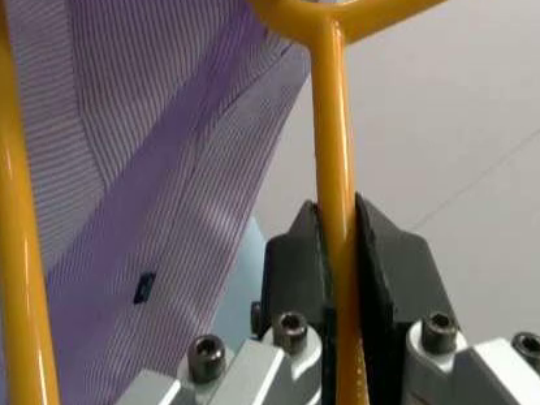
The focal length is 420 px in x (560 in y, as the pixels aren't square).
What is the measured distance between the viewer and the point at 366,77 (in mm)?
748

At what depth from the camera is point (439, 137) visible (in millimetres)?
696

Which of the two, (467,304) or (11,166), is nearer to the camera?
(11,166)

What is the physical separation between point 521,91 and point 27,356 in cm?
78.9

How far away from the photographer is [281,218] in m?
0.707

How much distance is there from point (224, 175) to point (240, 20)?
0.049 m

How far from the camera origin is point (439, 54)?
74.4cm

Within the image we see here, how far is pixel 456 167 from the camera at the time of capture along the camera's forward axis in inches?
26.71

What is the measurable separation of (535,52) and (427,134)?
233 mm

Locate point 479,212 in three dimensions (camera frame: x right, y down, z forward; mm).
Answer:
(337, 12, 658)

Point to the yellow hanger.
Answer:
[331,115]

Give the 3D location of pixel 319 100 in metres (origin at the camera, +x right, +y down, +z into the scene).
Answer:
(0.016, -0.024, 0.133)

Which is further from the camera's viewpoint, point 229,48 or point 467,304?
point 467,304

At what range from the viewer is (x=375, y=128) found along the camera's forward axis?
0.714 meters

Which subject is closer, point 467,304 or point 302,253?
point 302,253

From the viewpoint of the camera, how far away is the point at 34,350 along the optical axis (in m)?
0.114

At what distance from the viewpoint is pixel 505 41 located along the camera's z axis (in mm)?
736

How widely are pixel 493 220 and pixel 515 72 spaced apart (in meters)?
0.214
